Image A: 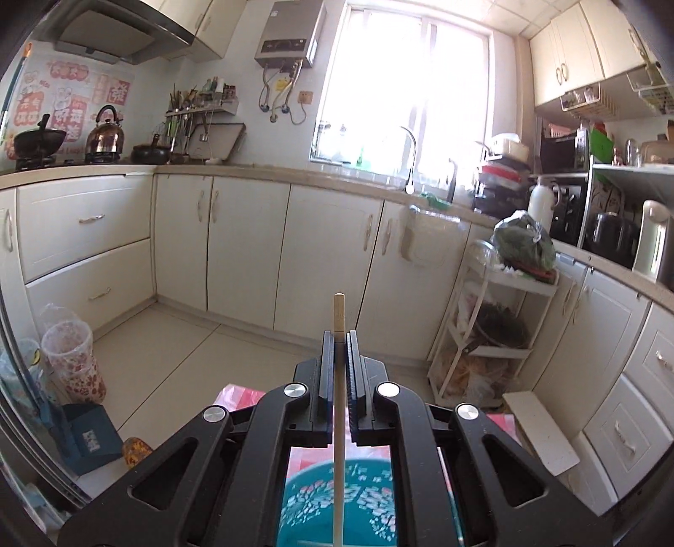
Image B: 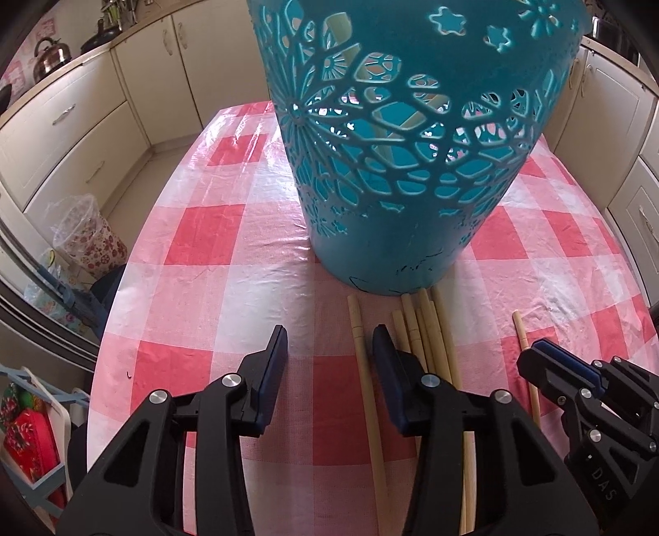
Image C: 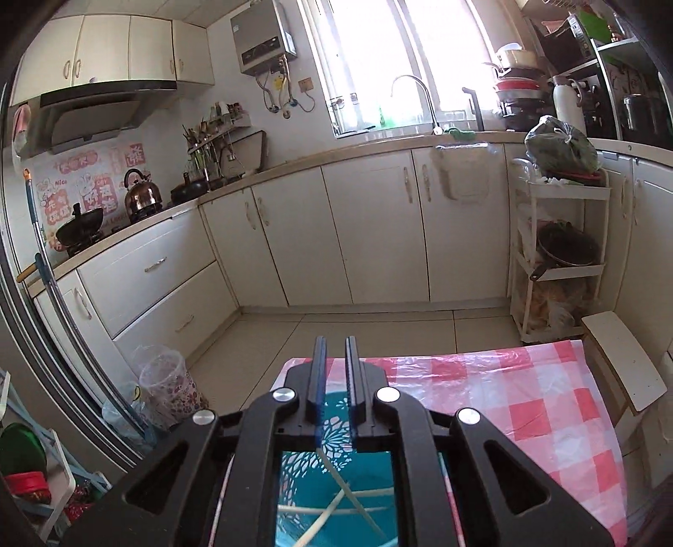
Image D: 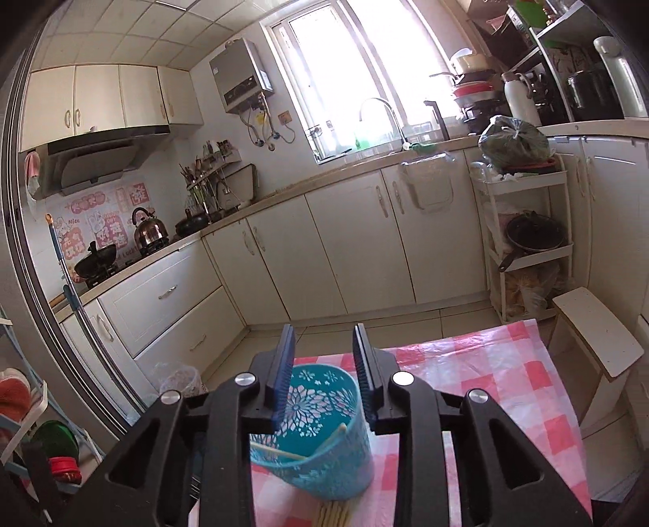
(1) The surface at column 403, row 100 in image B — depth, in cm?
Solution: 4.6
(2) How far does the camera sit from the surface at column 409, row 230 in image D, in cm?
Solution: 104.0
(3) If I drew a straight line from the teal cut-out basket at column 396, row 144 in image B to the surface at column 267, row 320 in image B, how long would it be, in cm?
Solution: 10.9
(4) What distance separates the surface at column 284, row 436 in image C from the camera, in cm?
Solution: 6.6
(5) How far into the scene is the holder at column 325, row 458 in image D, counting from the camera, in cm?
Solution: 16.1
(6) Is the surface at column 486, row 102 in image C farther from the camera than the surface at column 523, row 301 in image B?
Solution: yes
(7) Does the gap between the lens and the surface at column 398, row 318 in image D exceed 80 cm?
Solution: yes
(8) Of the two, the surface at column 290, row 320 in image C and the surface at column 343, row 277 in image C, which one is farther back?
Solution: surface at column 290, row 320 in image C
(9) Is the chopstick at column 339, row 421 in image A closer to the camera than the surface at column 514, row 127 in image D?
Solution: yes
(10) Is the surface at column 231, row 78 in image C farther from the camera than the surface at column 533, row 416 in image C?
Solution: yes
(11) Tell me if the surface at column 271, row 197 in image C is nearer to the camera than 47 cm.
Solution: no
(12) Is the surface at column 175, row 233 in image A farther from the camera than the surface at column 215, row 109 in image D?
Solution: no
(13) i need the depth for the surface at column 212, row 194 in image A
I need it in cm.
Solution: 101.9
